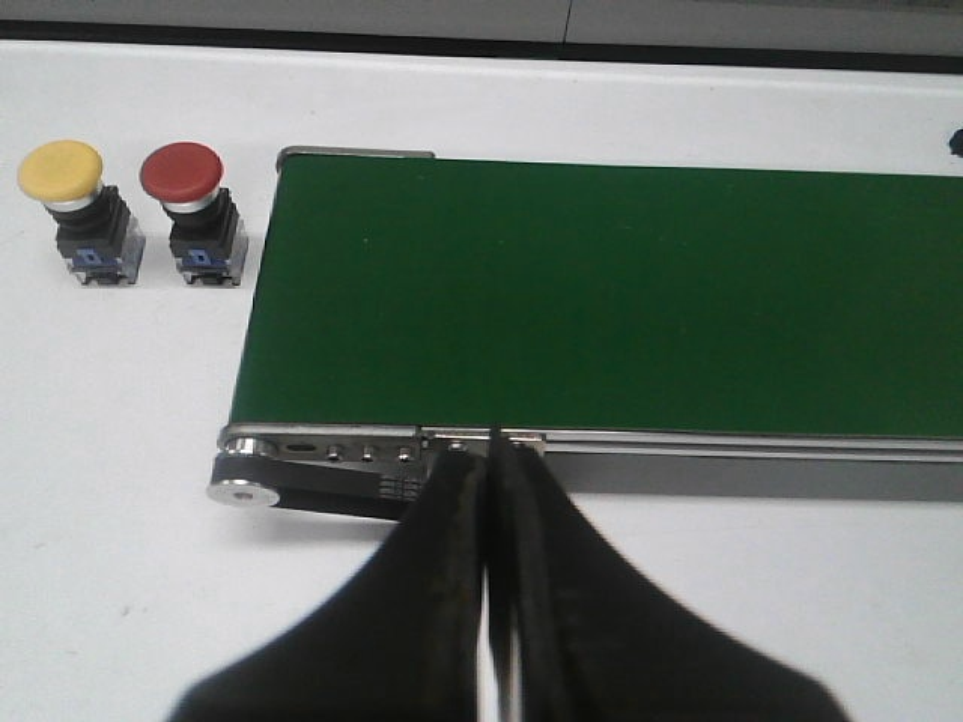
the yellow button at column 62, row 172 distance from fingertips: 33 centimetres
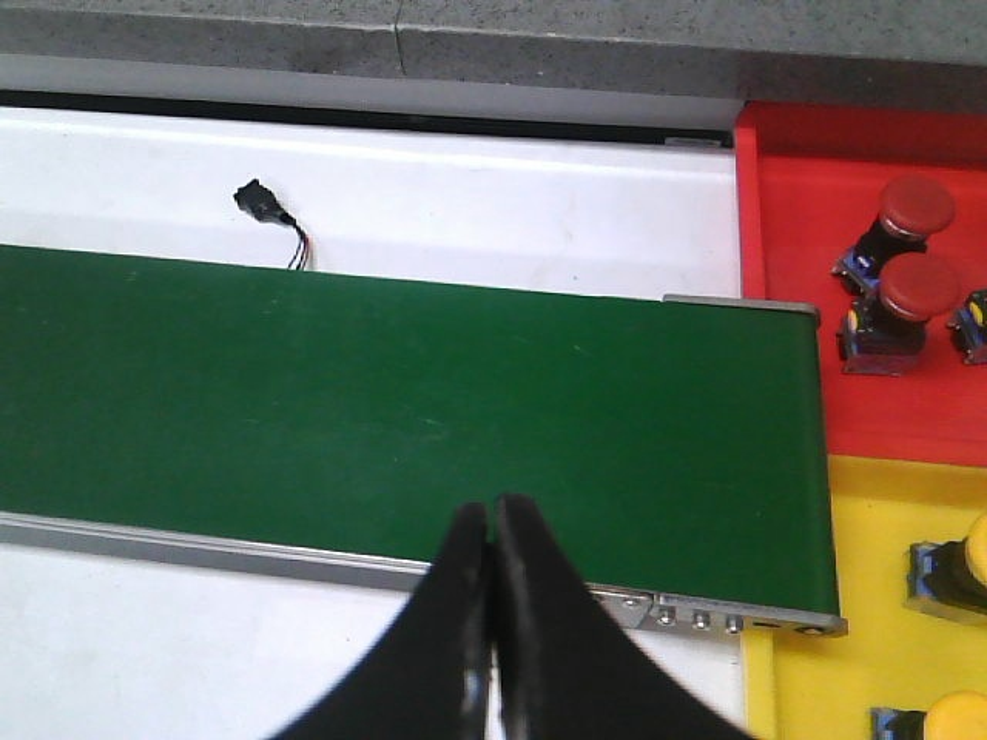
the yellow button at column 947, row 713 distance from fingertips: 26 centimetres
